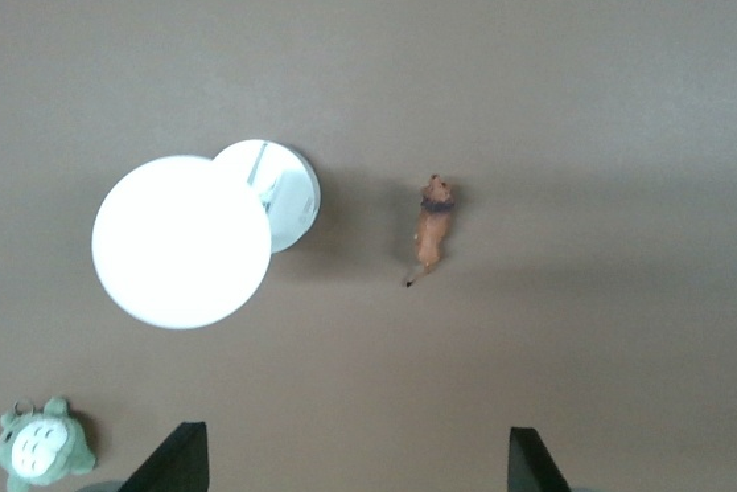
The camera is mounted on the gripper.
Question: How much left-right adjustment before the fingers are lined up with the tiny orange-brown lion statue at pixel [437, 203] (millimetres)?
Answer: 54 to the right

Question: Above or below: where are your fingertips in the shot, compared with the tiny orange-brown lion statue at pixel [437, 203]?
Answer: below

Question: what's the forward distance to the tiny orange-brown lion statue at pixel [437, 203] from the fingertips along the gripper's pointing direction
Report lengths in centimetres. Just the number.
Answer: 33.7

